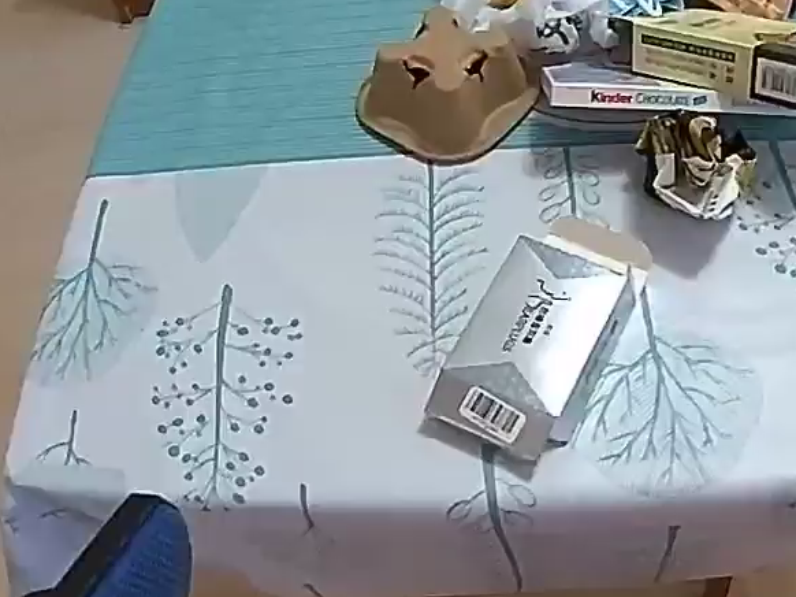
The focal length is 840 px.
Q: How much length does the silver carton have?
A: around 11.7cm
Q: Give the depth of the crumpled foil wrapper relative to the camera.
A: 44.4cm, roughly.
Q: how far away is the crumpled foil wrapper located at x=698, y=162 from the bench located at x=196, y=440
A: Straight line: 30.2cm.
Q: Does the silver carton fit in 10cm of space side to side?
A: yes
